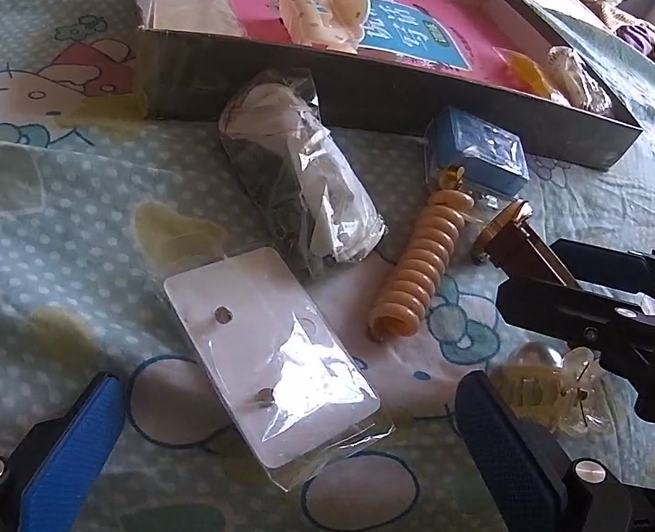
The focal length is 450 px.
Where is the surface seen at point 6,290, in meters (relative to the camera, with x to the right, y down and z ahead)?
(-0.093, 0.008, 0.106)

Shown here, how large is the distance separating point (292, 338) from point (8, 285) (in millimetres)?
87

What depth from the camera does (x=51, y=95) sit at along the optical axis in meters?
0.154

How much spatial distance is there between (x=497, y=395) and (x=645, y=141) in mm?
363

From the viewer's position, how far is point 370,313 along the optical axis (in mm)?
148

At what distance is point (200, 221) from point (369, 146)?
84 mm

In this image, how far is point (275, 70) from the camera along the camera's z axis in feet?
0.503

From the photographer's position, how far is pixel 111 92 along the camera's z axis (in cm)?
16.9

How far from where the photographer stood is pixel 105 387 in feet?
0.315

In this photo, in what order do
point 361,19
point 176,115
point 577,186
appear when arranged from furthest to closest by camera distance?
point 577,186, point 361,19, point 176,115

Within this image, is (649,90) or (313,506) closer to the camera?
(313,506)

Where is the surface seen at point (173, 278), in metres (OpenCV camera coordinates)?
(-0.045, 0.004, 0.126)

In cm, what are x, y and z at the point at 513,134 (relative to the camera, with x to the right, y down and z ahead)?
(8.9, -6.1, 19.3)

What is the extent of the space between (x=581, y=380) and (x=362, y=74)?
141 mm

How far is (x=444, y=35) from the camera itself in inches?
11.05

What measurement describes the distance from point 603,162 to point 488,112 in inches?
4.99

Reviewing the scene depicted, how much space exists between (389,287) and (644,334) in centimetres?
8.7

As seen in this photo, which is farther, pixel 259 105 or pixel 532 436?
pixel 259 105

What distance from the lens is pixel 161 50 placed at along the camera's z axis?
13.6cm

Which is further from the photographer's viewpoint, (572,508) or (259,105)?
(259,105)

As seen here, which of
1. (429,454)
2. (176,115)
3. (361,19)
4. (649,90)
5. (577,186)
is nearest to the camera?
(429,454)

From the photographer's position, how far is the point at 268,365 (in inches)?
4.66

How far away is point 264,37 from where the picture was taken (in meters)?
0.214
